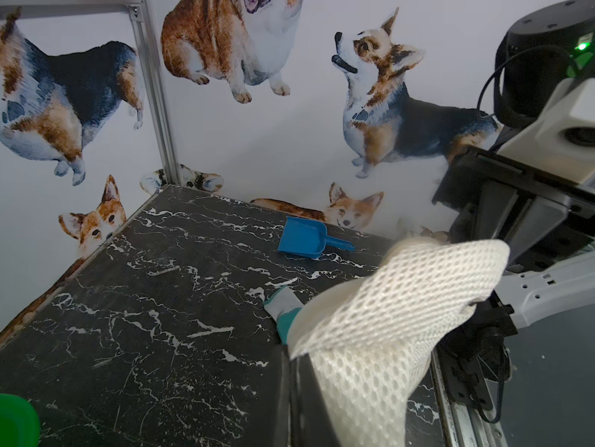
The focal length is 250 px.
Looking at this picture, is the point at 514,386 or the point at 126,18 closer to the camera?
the point at 514,386

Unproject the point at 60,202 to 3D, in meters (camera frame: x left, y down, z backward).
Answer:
(0.450, -0.037, -0.460)

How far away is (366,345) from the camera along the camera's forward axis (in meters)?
0.098

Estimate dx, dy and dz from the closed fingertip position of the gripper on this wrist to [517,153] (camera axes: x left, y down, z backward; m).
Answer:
(-0.171, -0.099, -0.099)

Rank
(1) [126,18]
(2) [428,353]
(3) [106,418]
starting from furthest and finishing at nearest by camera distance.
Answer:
(1) [126,18] → (3) [106,418] → (2) [428,353]

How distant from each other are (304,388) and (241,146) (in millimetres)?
686

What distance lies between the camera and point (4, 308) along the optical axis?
403mm

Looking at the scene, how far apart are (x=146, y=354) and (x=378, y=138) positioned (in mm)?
630

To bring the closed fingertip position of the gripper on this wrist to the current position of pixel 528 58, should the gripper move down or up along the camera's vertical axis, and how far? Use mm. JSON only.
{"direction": "up", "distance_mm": 178}

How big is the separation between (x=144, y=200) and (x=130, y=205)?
0.167ft

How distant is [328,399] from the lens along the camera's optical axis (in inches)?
3.54

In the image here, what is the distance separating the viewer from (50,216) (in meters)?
0.448

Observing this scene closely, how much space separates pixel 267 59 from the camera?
549 millimetres

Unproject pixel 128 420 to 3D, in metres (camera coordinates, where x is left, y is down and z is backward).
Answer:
(0.239, 0.259, -0.350)

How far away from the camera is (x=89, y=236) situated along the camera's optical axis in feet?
1.766

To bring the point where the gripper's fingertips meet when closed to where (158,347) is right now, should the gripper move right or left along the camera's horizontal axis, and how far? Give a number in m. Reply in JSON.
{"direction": "left", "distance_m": 0.234}

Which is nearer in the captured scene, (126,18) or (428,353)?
(428,353)

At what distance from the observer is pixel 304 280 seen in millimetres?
568

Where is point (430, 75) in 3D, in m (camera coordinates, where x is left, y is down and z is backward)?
(-0.270, -0.283, -0.511)

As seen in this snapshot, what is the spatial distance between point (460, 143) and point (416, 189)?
0.453 feet

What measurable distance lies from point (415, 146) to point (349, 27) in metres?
0.285

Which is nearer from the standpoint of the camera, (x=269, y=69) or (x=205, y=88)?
(x=269, y=69)

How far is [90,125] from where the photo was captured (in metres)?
0.485

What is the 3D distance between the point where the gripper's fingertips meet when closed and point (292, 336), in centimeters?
0.8

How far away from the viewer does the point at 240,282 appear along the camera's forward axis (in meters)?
0.538

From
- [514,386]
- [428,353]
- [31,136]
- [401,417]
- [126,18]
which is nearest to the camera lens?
[401,417]

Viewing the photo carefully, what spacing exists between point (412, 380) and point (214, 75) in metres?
0.674
